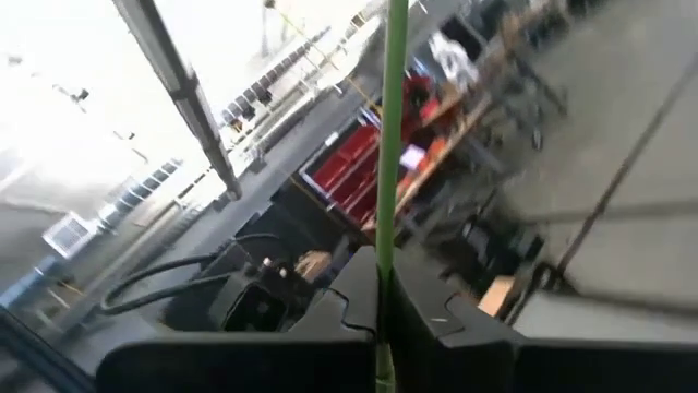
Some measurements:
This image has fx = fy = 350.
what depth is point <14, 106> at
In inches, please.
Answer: 87.5 inches
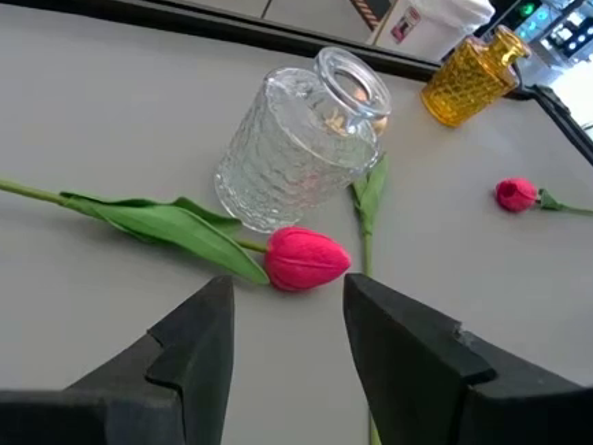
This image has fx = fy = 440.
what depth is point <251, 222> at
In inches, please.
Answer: 10.4 inches
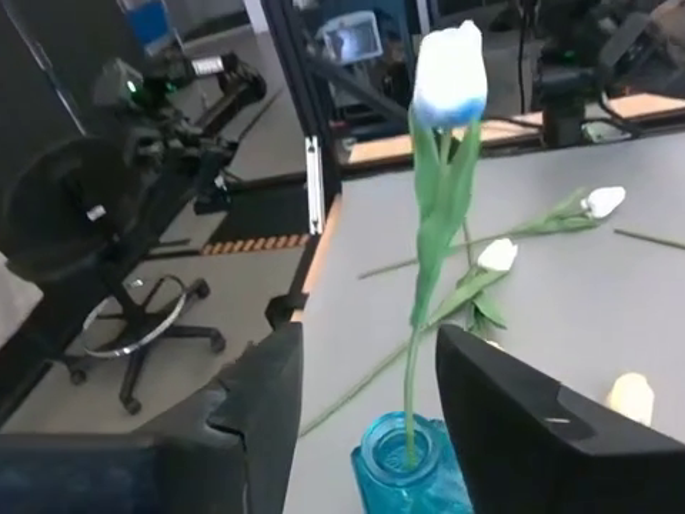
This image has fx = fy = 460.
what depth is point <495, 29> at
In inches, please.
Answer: 114.0 inches
